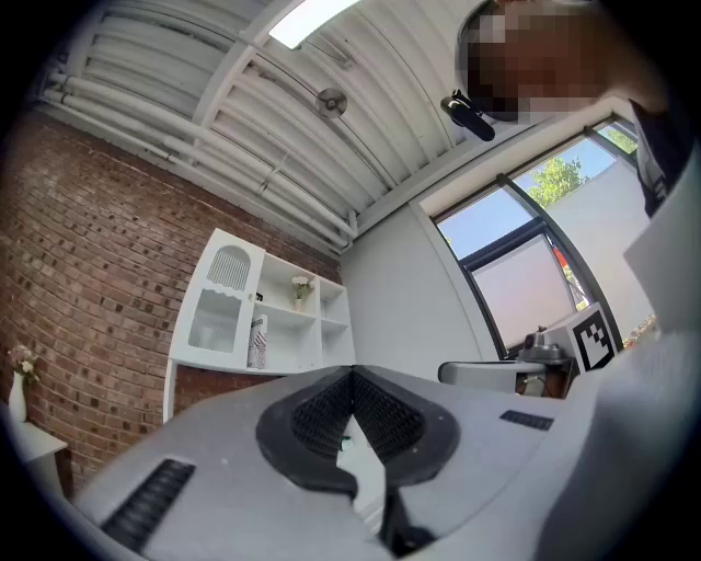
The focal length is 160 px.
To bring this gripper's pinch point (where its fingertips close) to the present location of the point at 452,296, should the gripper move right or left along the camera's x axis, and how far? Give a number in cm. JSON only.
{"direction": "right", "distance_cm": 73.6}

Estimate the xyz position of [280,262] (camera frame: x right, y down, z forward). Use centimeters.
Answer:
(-45.9, -10.9, 101.9)

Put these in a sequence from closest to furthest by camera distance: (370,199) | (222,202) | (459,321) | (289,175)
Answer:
(459,321) → (222,202) → (289,175) → (370,199)

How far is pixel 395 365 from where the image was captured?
117.6cm

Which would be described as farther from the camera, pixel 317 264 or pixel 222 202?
pixel 317 264

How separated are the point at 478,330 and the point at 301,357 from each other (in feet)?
3.842

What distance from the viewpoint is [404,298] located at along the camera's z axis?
1352mm

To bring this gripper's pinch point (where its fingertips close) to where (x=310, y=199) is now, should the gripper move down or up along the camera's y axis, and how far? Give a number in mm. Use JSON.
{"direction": "up", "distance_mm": 744}

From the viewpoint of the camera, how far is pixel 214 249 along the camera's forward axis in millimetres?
687

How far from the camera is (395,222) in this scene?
5.687ft

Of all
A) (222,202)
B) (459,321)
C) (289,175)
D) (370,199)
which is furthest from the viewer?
(370,199)

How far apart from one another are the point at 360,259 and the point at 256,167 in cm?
135.0

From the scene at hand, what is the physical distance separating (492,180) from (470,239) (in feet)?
2.787

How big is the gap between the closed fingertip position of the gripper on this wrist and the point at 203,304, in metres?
0.787

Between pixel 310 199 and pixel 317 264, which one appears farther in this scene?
pixel 317 264

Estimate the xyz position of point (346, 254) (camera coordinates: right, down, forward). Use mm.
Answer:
(-64, -312, 2091)

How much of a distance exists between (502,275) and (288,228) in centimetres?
204.6

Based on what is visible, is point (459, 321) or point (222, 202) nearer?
point (459, 321)

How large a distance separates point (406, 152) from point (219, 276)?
1.911 m

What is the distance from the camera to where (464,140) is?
1254 millimetres

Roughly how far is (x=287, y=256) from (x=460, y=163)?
6.598 ft

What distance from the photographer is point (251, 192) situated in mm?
1209

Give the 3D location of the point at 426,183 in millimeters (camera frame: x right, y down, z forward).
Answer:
(795, -1017, 1523)

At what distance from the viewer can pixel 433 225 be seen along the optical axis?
4.621 feet

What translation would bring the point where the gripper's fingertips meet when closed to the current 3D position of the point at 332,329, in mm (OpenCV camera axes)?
(-156, 333, 1122)

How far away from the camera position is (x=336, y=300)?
4.573ft

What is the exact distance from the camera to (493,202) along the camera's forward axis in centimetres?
132.6
